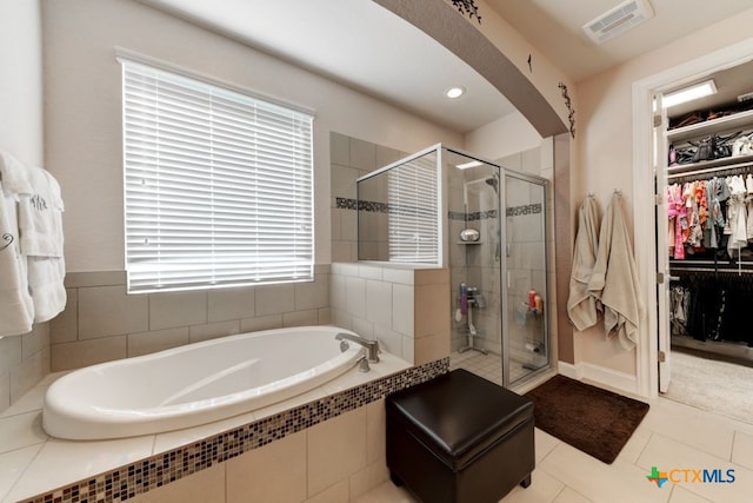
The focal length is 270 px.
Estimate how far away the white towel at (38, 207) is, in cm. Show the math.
Edges: (40, 167), (40, 257)
Real span: about 33.3 cm
Span in pixels = 257 - 167 = 90 px
Distance from the camera = focal length * real span / span in pixels = 270 * 33.3 / 90 = 99.9 cm
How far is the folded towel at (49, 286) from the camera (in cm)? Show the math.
Edges: (45, 257), (48, 321)
Real span: about 24.2 cm
Span in pixels = sqrt((48 - 45)^2 + (321 - 257)^2) = 64 px
Distance from the camera = focal length * real span / span in pixels = 270 * 24.2 / 64 = 102.1 cm
